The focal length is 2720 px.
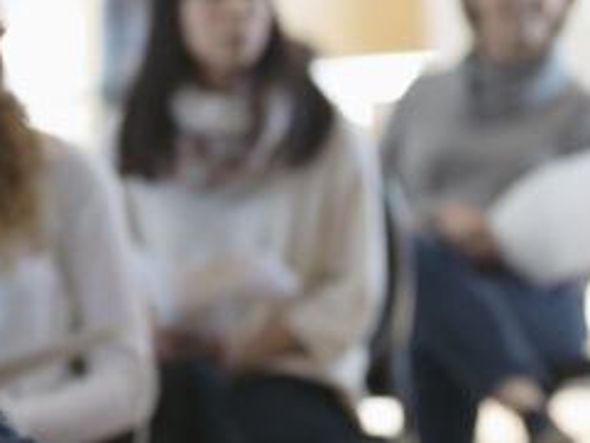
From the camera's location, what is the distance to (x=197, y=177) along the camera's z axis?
14.1 feet

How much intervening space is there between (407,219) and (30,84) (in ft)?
15.1

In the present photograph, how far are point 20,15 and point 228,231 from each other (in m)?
4.99

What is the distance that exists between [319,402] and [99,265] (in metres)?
0.76

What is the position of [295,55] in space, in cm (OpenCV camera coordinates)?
(0, -26, 429)

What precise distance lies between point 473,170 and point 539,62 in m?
0.24

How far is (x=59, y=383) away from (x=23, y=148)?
30 cm

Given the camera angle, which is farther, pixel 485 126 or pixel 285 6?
pixel 285 6

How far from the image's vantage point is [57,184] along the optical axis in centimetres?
338

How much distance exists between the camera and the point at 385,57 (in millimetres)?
9556

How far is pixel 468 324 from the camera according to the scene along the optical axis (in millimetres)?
4626

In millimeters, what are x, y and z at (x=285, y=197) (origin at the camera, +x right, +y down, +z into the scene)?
(-15, -39, 4277)

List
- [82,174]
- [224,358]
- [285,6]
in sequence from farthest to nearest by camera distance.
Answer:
[285,6], [224,358], [82,174]

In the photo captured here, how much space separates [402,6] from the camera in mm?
9601

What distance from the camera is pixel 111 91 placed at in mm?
5968

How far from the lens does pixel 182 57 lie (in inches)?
170

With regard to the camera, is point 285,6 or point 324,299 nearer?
point 324,299

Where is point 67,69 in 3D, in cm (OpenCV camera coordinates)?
(-77, -51, 920)

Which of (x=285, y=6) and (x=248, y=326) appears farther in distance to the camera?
(x=285, y=6)

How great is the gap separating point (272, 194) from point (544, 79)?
913 mm

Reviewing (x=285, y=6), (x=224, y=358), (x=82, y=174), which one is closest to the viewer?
(x=82, y=174)

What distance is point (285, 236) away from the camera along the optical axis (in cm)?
428

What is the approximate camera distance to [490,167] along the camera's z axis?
16.3 feet
